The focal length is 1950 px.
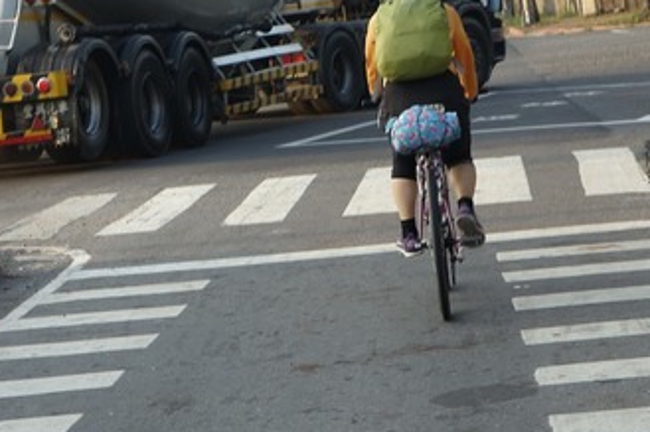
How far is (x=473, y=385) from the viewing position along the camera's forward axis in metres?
7.81

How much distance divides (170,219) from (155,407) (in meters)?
6.89

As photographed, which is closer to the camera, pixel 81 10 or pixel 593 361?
pixel 593 361

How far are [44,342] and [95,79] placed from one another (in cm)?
1063

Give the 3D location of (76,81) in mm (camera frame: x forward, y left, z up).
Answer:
(19064, 2443, 1319)

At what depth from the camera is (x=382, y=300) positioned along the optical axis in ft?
33.6

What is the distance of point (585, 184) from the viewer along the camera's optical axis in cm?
1482

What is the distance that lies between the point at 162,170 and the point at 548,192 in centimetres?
563

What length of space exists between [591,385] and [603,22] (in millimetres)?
52025

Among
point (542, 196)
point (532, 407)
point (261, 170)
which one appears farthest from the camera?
point (261, 170)

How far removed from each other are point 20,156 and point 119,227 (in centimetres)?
709

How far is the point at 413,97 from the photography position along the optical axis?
10119mm

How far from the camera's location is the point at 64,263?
1288 centimetres

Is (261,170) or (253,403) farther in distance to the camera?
(261,170)

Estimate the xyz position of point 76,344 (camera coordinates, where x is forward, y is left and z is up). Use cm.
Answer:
(960, 123, -63)

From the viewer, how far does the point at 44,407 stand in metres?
8.10

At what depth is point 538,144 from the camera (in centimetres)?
1810

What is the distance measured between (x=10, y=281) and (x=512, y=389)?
212 inches

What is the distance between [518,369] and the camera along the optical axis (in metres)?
8.06

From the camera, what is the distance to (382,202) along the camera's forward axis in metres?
14.6

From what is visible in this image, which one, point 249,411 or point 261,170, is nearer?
point 249,411

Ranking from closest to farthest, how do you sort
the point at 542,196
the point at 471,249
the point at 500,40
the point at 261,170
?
1. the point at 471,249
2. the point at 542,196
3. the point at 261,170
4. the point at 500,40

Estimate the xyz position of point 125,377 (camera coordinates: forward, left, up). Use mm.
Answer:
(8619, 884, -718)
